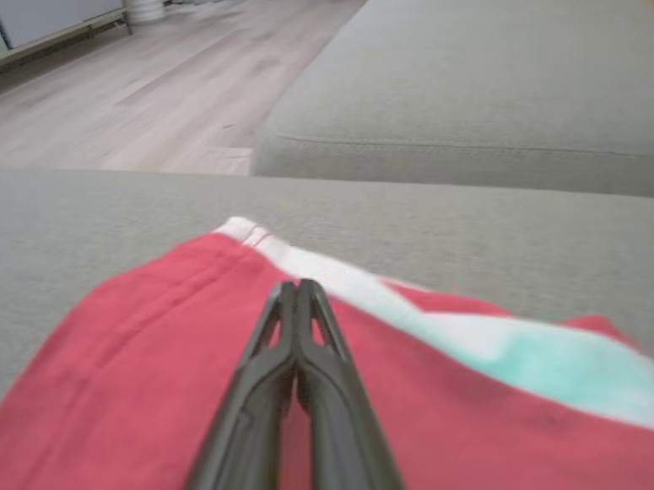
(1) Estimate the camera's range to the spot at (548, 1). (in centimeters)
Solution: 67.2 cm
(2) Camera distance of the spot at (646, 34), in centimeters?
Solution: 53.5 cm
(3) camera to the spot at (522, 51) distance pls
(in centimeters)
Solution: 47.7 cm
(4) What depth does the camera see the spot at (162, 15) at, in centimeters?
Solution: 280.9 cm
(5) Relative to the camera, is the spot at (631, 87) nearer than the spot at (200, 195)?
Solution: no
